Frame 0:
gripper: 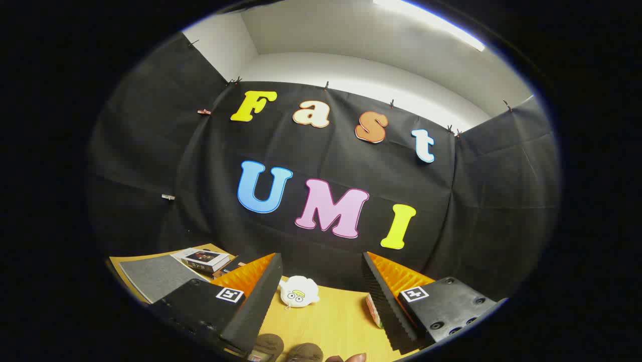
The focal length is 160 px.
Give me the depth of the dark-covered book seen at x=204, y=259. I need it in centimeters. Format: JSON {"answer_cm": 48.8}
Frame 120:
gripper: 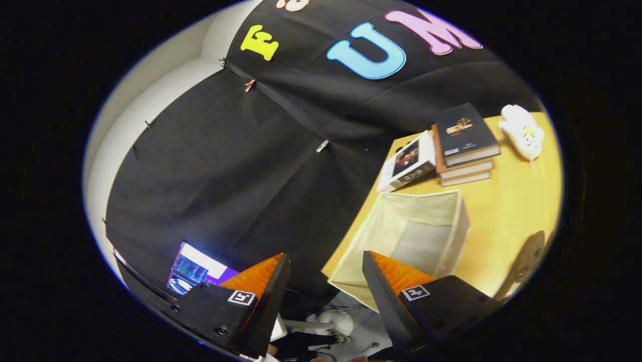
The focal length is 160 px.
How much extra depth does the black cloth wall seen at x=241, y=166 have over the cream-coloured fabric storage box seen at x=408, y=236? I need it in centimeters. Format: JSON {"answer_cm": 41.2}
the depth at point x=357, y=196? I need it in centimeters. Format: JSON {"answer_cm": 107.7}
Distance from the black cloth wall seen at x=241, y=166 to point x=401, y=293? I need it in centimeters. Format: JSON {"answer_cm": 90.2}
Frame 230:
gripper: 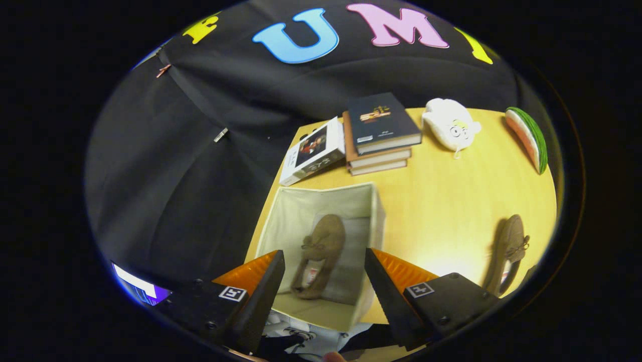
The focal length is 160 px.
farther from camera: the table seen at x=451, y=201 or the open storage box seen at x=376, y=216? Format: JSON {"answer": "table"}
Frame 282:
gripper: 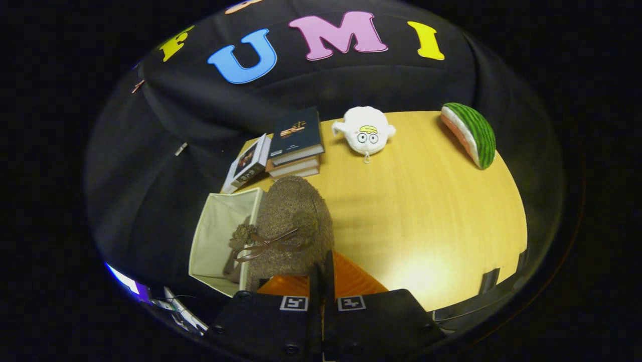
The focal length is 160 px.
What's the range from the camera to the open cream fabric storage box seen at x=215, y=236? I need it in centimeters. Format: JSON {"answer_cm": 35.5}
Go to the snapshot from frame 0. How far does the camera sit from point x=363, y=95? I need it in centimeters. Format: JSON {"answer_cm": 105.6}
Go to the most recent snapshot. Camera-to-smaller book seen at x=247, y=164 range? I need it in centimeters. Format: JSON {"answer_cm": 52.9}
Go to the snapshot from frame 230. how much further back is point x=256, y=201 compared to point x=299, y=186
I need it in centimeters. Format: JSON {"answer_cm": 35.8}
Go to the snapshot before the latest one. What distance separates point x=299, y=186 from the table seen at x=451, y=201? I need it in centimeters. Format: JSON {"answer_cm": 46.6}
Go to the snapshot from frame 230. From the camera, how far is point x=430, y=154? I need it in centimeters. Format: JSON {"answer_cm": 40.0}
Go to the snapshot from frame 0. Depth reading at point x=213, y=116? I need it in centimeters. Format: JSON {"answer_cm": 94.3}
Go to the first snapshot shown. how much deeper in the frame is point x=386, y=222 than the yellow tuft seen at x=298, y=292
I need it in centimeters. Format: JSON {"answer_cm": 39.1}
